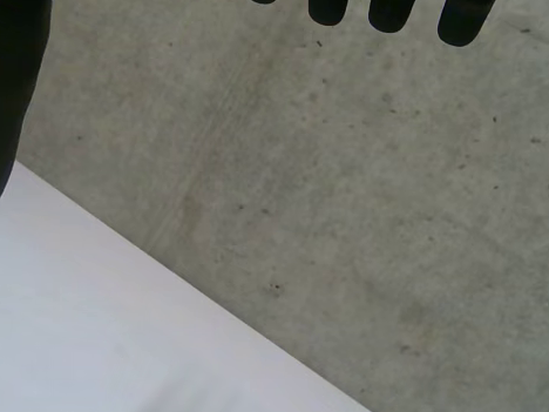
Input: Let me know the depth of pixel (182, 164).
Output: About 740 millimeters.
Input: Less than 400 millimeters between the lens and pixel (533, 130)?
Output: No.
Input: How far from pixel (279, 404) is pixel (421, 95)?
Output: About 452 millimeters.
Input: What depth does the camera see pixel (162, 316) at?
Output: About 604 millimeters.
Input: Tell me how much more distant pixel (139, 179) is than pixel (542, 152).
Output: About 128 millimeters.
Input: Estimate depth: pixel (279, 404).
Output: About 575 millimeters.
Input: How much distance separates the camera from pixel (421, 95)?
Output: About 656 millimeters.
Input: How much is the distance from pixel (542, 152) to pixel (162, 316)?
Output: About 547 millimeters.
